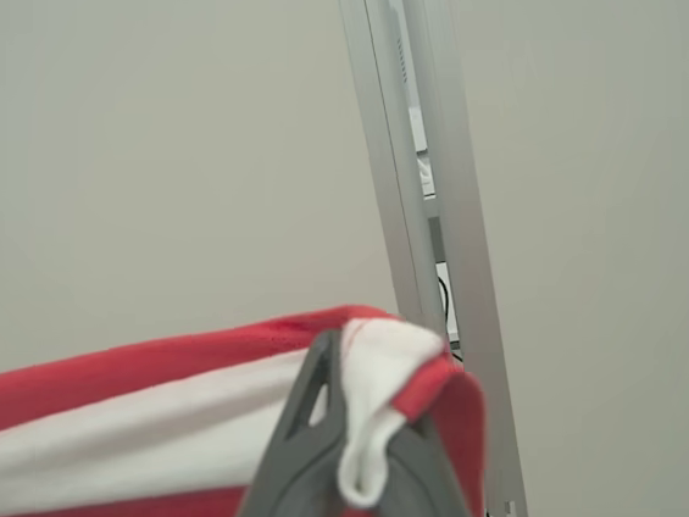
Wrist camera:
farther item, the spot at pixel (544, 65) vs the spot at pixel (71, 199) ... The spot at pixel (71, 199)
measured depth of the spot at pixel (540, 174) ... 43 centimetres
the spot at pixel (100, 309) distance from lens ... 53 centimetres
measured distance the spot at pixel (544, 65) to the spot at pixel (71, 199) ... 39 centimetres
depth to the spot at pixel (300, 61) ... 46 centimetres
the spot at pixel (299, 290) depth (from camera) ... 49 centimetres
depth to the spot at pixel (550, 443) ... 46 centimetres
